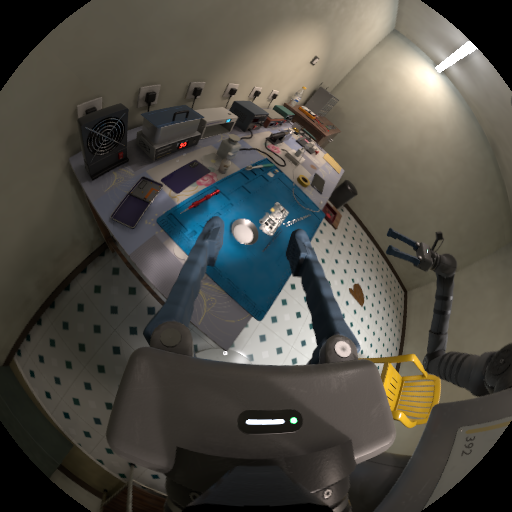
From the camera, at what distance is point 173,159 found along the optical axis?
1.606ft

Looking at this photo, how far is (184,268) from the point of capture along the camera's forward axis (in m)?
0.106

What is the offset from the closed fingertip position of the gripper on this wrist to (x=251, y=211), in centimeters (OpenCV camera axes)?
(-1.4, -11.8, 37.0)

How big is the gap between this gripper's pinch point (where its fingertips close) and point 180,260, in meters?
0.277

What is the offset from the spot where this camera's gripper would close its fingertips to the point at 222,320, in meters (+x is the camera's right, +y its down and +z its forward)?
(-0.074, 0.160, 0.208)

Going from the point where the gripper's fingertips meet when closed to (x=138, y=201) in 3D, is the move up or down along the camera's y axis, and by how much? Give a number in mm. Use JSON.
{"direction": "up", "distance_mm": 122}

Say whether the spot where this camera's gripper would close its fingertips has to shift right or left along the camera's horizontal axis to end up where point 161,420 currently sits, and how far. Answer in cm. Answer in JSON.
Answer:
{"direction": "left", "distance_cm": 2.6}

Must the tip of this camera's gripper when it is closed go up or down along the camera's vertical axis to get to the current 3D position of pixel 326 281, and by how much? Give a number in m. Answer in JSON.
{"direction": "down", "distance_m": 0.034}

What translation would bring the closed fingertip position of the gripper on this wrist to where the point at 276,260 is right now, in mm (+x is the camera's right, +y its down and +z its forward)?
(58, 30, 342)

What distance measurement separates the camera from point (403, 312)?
92.29 inches

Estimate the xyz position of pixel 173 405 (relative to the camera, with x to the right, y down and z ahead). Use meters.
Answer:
(-0.023, 0.042, 0.036)

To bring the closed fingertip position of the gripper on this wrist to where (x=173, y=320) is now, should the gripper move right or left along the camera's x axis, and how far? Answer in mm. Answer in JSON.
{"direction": "left", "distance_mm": 38}

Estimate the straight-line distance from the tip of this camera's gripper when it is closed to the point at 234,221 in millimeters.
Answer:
322

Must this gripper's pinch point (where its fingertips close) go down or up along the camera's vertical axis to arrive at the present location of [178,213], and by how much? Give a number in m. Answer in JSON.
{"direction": "up", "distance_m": 0.091}

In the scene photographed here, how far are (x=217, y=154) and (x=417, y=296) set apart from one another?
3585 mm

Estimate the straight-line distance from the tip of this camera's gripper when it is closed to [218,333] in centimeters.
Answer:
27.9

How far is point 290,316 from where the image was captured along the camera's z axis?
4.247 feet

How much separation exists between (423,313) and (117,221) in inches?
139.44

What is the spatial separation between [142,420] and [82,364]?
1.185 metres

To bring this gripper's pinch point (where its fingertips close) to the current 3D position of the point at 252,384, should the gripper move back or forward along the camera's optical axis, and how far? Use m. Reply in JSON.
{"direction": "back", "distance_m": 0.129}
